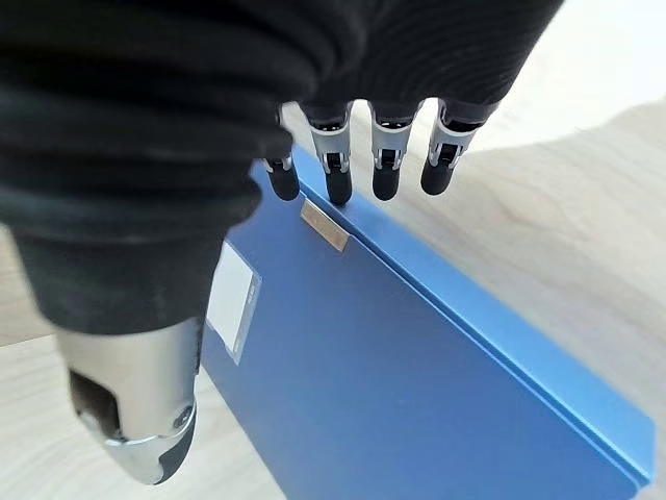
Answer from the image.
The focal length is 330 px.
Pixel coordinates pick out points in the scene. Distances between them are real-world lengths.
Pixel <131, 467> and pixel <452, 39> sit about 13.2 cm from each other.
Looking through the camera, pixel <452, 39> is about 6.8 cm away.
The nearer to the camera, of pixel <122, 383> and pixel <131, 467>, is pixel <122, 383>.
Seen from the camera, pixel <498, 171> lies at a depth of 18.5 cm.
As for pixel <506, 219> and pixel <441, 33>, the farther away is pixel <506, 219>.
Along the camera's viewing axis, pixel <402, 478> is 16.0 cm out.
